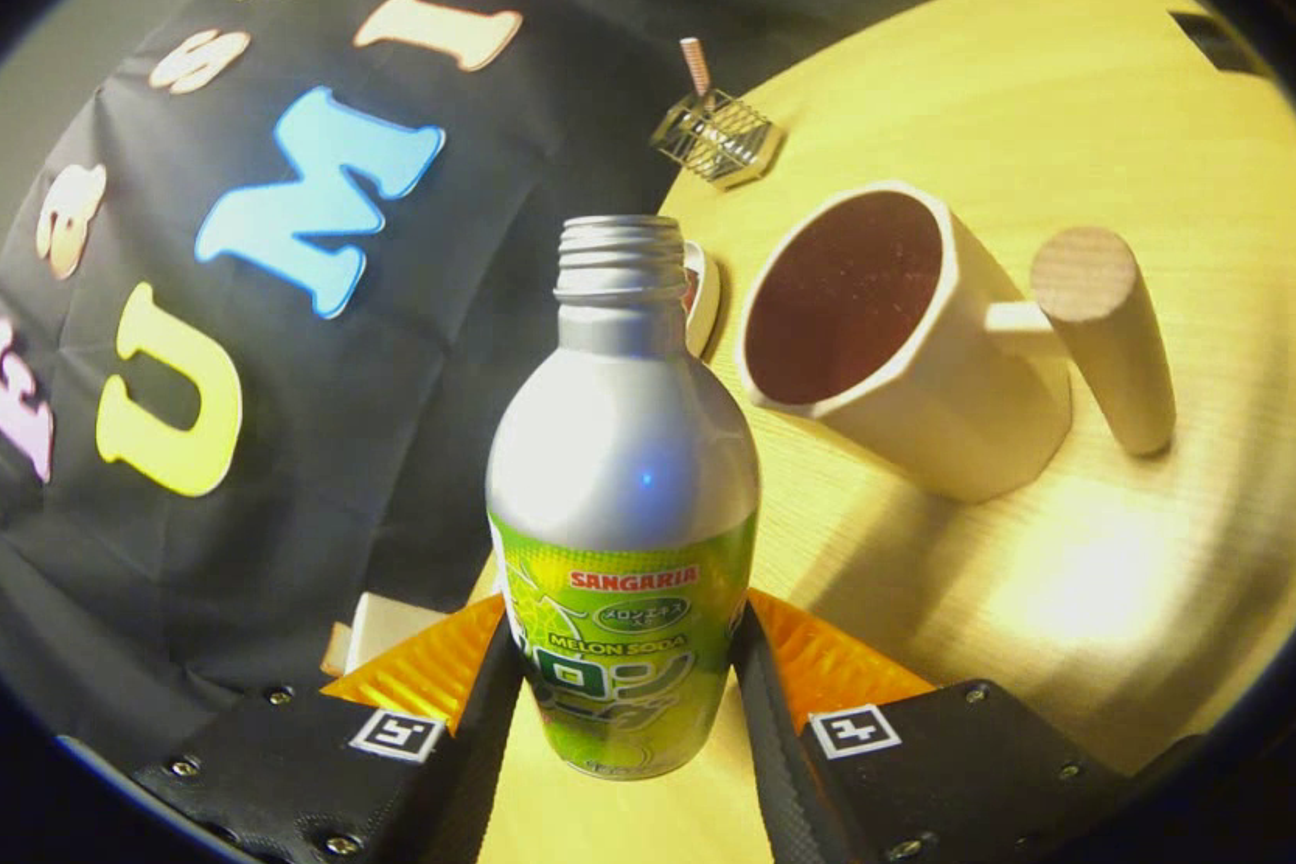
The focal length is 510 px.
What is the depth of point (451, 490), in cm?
70.7
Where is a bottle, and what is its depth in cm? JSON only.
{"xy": [622, 501], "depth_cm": 8.9}
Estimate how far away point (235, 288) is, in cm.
57.5
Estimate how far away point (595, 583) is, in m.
0.092
